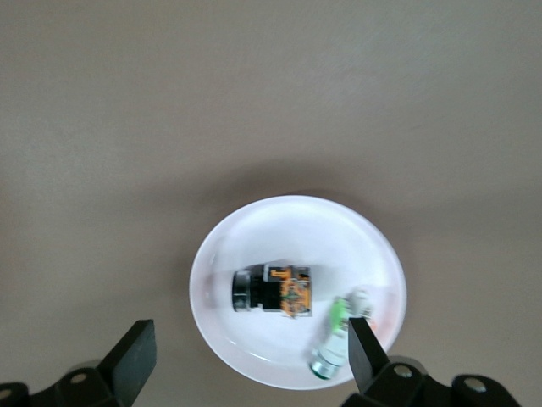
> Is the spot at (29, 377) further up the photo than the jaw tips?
No.
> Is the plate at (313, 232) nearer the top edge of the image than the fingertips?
Yes.
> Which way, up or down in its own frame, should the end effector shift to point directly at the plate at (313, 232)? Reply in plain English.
Move the gripper up.
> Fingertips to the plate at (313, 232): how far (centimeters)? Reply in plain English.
roughly 13.0 centimeters
